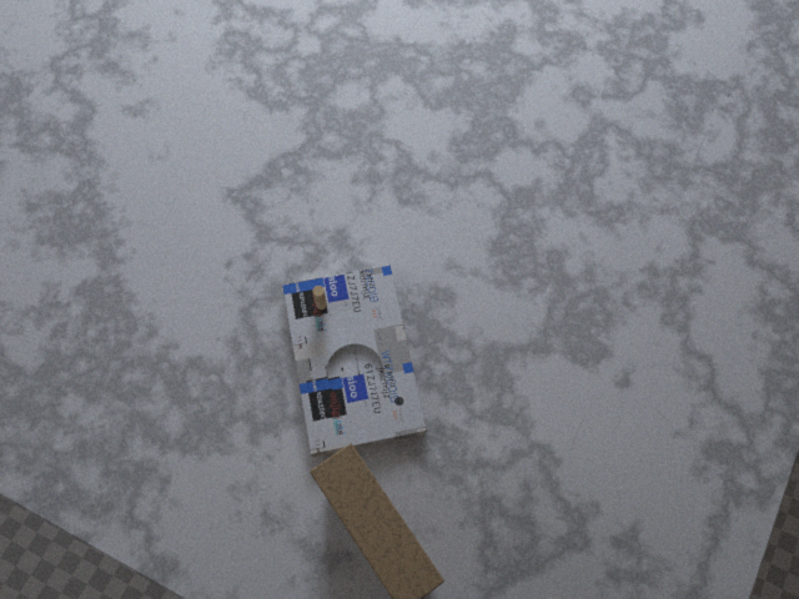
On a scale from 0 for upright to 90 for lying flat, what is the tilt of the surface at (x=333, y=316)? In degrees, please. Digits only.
90

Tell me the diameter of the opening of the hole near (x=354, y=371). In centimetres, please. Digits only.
4.2

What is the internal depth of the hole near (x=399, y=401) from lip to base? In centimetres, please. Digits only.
0.6

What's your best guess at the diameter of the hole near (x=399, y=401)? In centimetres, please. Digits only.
0.7

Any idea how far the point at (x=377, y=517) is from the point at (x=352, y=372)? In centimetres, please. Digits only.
16.3

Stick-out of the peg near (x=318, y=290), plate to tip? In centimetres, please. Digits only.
2.9

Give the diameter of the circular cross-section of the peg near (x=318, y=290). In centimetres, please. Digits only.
0.8

